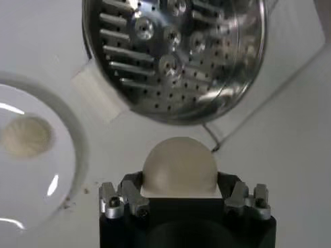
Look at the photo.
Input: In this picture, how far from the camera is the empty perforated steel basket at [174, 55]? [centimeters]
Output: 39.0 cm
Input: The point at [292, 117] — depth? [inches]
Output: 25.9 in
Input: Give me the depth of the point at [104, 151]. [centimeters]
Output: 53.5 cm
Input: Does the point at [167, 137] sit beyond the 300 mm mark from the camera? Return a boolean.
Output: true
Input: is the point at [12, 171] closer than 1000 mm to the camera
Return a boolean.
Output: true
